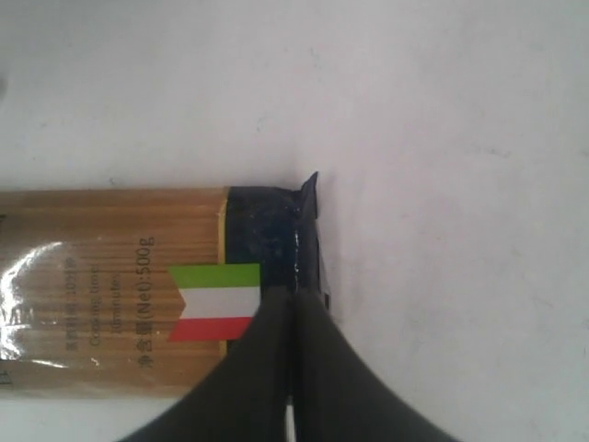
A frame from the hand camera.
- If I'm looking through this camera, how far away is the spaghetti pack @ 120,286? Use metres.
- About 0.175 metres.
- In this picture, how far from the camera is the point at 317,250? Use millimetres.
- About 185 millimetres.
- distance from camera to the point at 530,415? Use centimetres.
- About 19.5 centimetres.
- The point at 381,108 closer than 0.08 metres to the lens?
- No.
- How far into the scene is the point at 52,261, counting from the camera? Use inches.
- About 7.0 inches.
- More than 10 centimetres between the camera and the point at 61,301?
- Yes.
